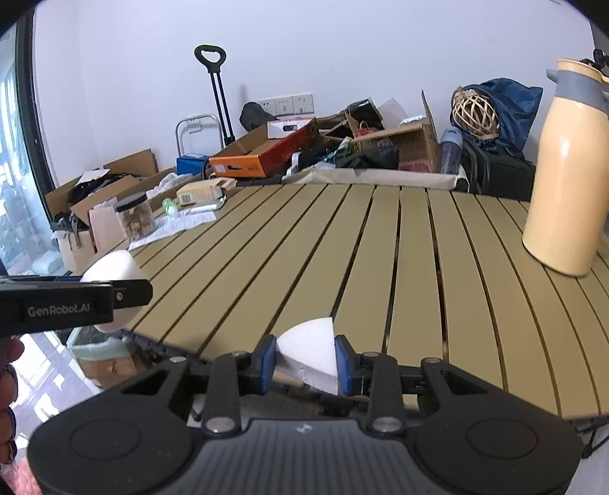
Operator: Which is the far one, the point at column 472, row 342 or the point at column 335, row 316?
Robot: The point at column 335, row 316
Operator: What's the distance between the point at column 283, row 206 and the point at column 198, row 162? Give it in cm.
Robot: About 86.6 cm
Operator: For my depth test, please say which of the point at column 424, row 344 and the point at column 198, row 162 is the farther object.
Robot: The point at column 198, row 162
